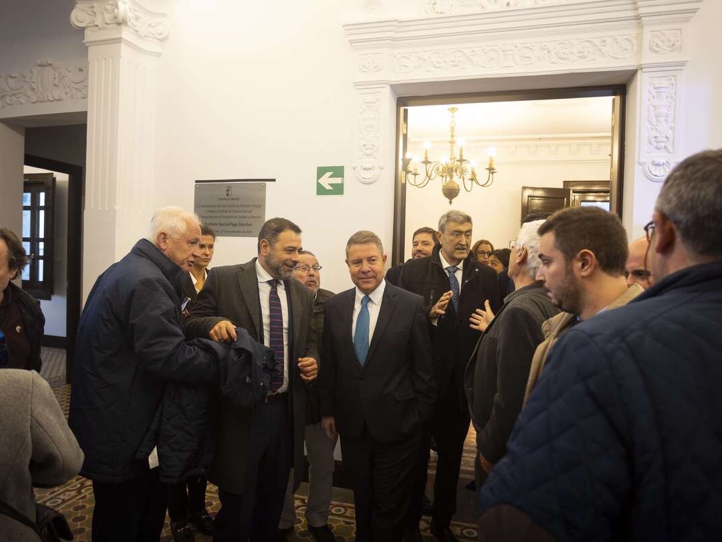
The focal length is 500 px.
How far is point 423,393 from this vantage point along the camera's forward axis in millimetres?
2691

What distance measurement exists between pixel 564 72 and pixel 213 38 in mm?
2913

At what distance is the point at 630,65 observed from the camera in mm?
3503

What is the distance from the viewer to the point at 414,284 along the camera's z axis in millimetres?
3564

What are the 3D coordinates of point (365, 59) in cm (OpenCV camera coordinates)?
(3, -168, 400)

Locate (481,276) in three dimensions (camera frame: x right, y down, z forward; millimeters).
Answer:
(830, 40, 3456)

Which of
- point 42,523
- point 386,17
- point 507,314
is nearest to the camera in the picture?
point 42,523

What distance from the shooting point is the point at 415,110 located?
7.70m

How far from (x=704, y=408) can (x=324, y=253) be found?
3513mm

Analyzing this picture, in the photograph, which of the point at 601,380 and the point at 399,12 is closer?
the point at 601,380

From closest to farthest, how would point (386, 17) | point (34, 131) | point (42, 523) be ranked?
point (42, 523) → point (386, 17) → point (34, 131)

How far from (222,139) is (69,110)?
73.3 inches

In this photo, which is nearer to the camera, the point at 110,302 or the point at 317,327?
the point at 110,302

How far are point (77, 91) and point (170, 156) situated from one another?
140cm

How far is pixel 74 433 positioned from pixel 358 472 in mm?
1374

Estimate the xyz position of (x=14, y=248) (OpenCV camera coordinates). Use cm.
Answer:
(-159, -10, 231)

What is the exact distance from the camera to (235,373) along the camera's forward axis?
221 cm

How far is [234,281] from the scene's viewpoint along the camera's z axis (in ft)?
8.66

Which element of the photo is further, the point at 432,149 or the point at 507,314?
the point at 432,149

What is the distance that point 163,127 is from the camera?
14.8 feet

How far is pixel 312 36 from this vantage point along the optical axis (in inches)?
163

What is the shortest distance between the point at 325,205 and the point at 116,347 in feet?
7.51

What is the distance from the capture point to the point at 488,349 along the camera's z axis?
6.86 feet
